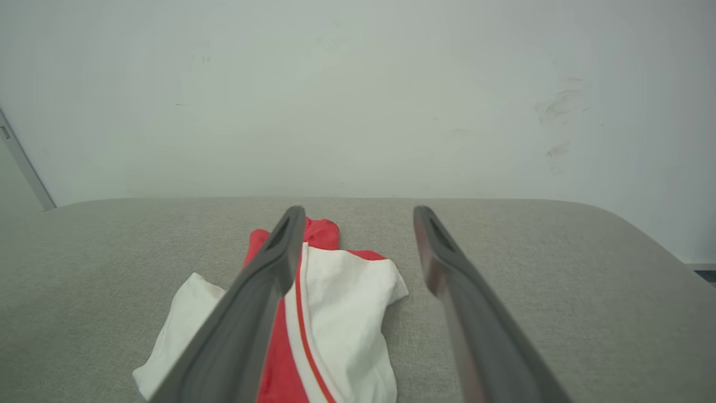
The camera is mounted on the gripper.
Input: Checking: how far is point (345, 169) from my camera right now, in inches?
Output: I'd estimate 25.9 in.
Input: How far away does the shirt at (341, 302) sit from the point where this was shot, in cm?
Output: Roughly 21.1 cm from the viewpoint.
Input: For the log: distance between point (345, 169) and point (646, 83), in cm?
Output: 62.8 cm or so.
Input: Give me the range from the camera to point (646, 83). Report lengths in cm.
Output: Its depth is about 49.2 cm.
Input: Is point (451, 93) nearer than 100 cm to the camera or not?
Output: Yes.
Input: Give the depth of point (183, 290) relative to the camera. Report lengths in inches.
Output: The depth is 10.0 in.
